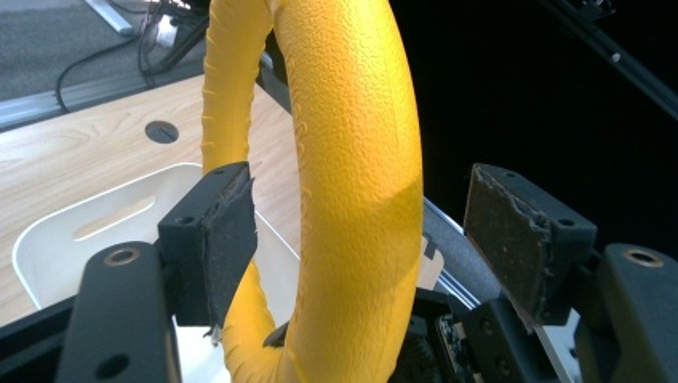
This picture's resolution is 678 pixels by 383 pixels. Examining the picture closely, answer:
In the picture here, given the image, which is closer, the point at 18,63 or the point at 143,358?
the point at 143,358

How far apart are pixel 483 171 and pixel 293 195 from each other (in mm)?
520

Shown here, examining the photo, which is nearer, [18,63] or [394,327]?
[394,327]

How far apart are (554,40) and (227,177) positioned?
1115 millimetres

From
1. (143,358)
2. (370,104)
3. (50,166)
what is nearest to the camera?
(143,358)

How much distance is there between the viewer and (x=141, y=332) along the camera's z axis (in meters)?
0.05

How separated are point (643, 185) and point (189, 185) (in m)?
1.15

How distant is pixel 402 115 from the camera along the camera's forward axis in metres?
0.08

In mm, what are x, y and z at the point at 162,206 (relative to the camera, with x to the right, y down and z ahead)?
(-195, 18, 384)

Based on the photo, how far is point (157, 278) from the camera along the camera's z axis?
0.06 m

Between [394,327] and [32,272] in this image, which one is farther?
[32,272]

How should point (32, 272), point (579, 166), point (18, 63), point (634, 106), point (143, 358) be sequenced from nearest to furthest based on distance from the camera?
point (143, 358) < point (32, 272) < point (634, 106) < point (579, 166) < point (18, 63)

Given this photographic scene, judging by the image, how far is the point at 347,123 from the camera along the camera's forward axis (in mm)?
73

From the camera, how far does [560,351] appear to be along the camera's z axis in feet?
0.52

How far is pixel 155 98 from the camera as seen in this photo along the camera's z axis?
22.99 inches

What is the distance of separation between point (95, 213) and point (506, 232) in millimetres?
341

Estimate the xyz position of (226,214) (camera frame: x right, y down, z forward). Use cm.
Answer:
(-2.7, 0.6, 8.3)

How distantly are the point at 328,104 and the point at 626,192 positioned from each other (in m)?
1.22

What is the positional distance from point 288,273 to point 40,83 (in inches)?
55.89

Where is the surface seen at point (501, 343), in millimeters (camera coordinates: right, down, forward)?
(83, 77, 173)

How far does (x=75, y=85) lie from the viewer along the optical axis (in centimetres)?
130.3

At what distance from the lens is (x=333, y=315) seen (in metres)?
0.08

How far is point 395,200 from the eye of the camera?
0.07m
